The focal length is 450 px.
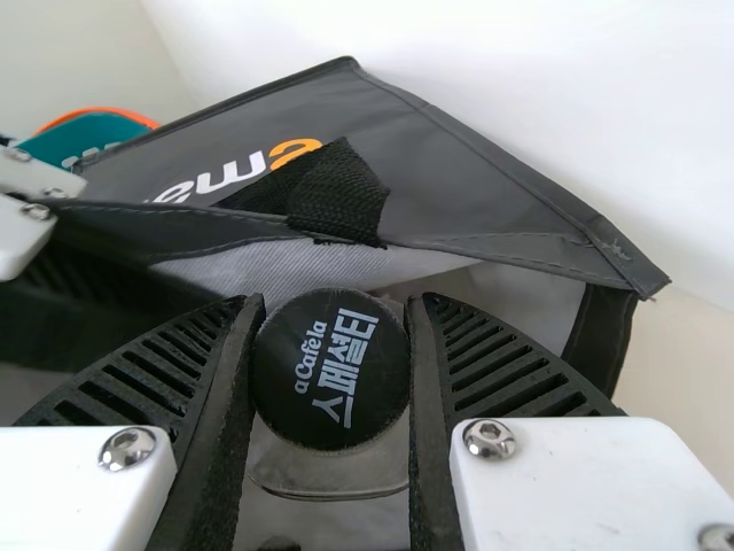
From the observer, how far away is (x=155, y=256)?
156 millimetres

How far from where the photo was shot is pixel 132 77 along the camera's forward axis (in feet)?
2.353

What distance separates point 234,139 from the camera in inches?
12.85

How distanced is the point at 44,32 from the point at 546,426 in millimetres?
798

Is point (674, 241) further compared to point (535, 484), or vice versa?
point (674, 241)

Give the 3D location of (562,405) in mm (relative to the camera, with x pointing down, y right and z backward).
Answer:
(22, 33, -77)

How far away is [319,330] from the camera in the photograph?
0.327 ft

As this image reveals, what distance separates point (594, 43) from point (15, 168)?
12.17 inches

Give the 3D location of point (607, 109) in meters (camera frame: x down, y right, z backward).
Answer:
(-0.111, 0.162, -0.302)

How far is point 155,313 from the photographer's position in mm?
141

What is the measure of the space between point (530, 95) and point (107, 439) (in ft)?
1.155

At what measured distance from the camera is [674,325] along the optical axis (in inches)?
13.69

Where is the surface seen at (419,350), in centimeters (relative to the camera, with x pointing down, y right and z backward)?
(1.6, 1.0, -9.2)

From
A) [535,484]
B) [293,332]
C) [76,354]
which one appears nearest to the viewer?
[535,484]

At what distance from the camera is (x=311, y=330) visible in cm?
10.0

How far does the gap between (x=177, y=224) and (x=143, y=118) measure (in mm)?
650

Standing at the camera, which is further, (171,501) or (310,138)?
(310,138)

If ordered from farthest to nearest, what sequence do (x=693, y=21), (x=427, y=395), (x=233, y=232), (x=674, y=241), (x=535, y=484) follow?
(x=674, y=241), (x=693, y=21), (x=233, y=232), (x=427, y=395), (x=535, y=484)

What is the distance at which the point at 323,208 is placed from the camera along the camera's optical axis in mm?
133

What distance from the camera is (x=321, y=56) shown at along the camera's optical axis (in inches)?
18.79

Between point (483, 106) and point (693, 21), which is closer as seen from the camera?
point (693, 21)

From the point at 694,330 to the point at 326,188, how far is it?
0.340m

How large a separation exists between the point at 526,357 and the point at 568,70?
11.15 inches
